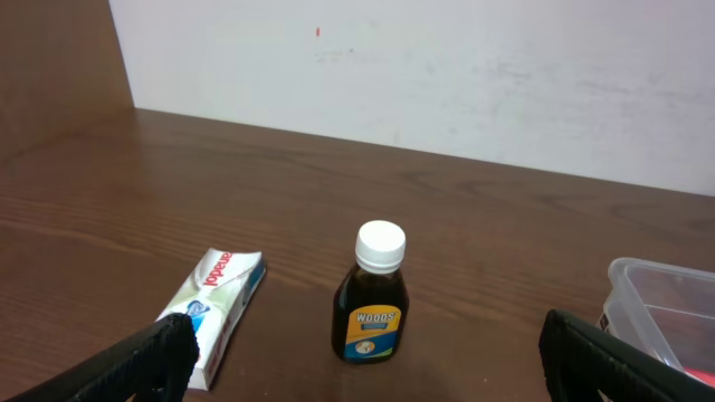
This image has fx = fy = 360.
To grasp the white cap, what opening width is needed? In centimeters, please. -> approximately 2.8 centimeters
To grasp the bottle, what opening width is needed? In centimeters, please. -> approximately 4.7 centimeters
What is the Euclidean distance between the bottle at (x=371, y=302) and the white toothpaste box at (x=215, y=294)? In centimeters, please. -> approximately 12.4 centimeters
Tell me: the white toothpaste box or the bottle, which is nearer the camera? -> the bottle
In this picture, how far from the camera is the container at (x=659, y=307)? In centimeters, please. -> approximately 25.0 centimeters
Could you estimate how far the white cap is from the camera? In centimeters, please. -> approximately 22.1 centimeters
